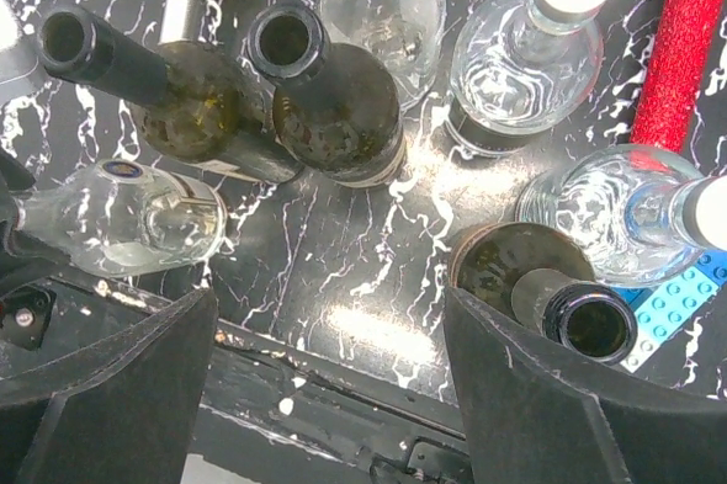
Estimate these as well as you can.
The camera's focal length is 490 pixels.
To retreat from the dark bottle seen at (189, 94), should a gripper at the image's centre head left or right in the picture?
Right
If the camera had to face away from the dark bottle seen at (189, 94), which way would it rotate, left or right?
Right
